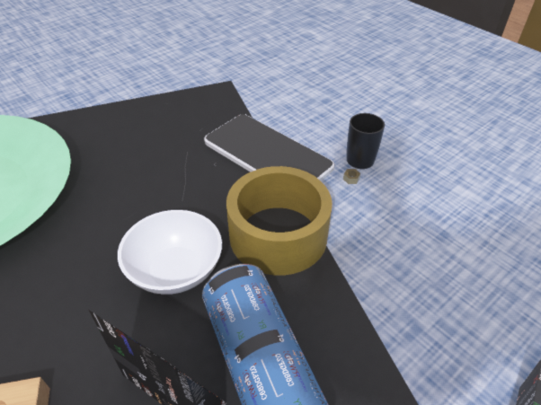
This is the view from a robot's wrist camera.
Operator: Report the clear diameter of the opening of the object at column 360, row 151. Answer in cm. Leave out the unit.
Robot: 3.4
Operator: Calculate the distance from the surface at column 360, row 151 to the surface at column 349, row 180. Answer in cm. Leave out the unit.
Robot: 3.4
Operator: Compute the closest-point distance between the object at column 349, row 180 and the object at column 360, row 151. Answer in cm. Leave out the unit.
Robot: 1.0
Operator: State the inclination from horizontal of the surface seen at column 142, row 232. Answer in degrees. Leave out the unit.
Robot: 68
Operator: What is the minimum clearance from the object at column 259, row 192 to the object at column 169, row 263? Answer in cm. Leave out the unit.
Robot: 1.1
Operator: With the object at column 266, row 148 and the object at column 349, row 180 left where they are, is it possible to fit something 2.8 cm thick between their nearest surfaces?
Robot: Nope.
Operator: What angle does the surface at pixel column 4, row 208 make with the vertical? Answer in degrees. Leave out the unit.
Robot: 90
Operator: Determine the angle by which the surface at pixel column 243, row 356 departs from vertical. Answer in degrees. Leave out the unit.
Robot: 52
